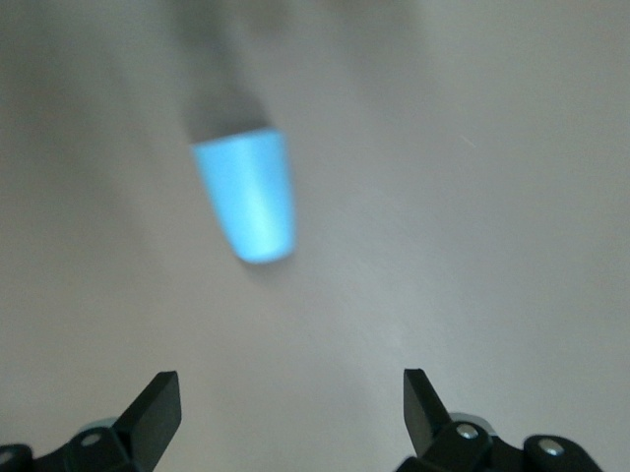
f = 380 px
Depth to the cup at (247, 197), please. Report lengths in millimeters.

about 313 millimeters

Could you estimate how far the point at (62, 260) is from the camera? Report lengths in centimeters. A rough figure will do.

about 37 centimeters

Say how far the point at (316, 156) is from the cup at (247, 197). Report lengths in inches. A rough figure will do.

about 4 inches

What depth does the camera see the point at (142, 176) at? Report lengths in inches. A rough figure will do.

about 14 inches

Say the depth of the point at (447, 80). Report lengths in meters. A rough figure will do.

about 0.36 meters

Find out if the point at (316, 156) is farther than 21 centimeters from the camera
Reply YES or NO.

YES

